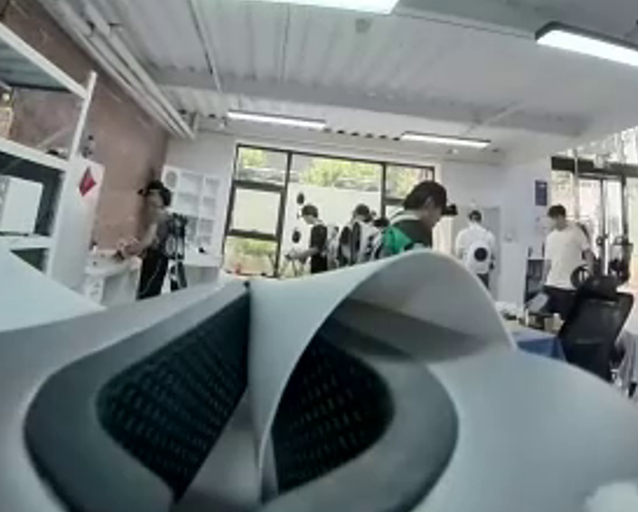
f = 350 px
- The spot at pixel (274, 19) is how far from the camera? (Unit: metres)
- Estimated at 2.305 metres.
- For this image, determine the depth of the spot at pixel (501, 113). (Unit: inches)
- About 149.5 inches.
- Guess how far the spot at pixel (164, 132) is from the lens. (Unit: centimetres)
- Around 488.1 centimetres.
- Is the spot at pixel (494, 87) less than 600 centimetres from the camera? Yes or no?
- Yes.
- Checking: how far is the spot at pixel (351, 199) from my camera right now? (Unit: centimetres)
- Maybe 551.3 centimetres.
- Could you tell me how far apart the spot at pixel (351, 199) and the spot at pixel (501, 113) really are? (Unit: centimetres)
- ~250.5 centimetres
